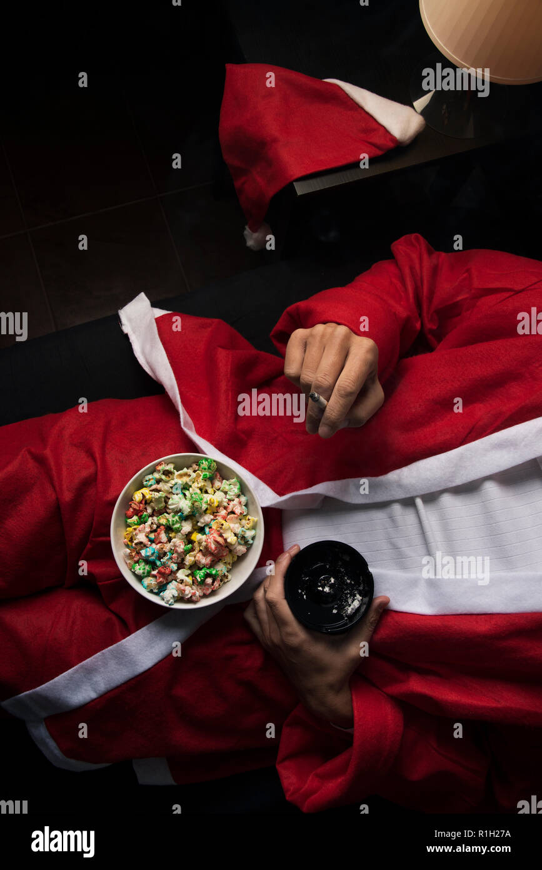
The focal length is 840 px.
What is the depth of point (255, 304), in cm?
116.5
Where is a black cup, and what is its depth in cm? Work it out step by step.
Position in the image: (328, 586)
Opposite edges: (320, 541), (338, 633)
Apparent size = sqrt((338 - 320)^2 + (633 - 541)^2) = 94 px
Real size: about 9.8 cm
Distance from the camera = focal length * real size / apparent size = 840 * 9.8 / 94 = 87.6 cm
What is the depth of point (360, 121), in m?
1.061
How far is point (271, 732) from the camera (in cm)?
97.2
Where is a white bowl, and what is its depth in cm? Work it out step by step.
Position in the image: (234, 570)
Opposite edges: (116, 504), (257, 563)
Apparent size = sqrt((257 - 116)^2 + (563 - 504)^2) = 153 px
Real size: about 15.8 cm
Distance from the camera = focal length * real size / apparent size = 840 * 15.8 / 153 = 86.7 cm
